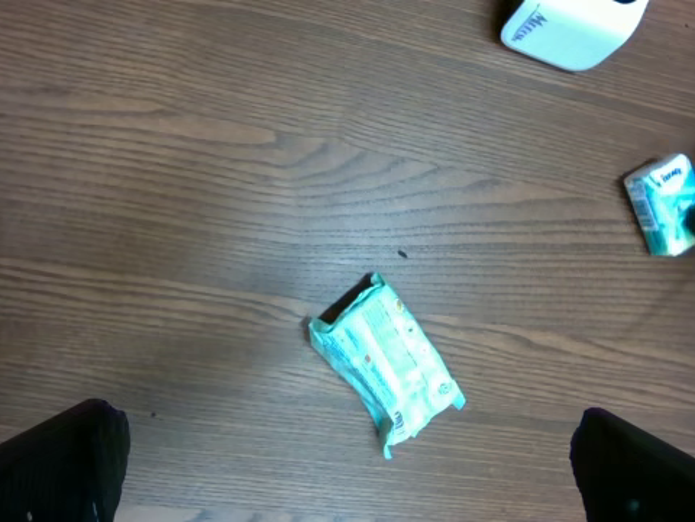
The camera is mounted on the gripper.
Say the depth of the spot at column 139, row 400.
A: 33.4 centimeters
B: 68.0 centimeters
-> A
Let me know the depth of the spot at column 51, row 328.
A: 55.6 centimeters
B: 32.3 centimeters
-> B
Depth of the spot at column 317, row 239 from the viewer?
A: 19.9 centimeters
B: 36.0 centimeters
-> B
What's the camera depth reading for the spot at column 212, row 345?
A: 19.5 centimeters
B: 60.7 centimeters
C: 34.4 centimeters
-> C
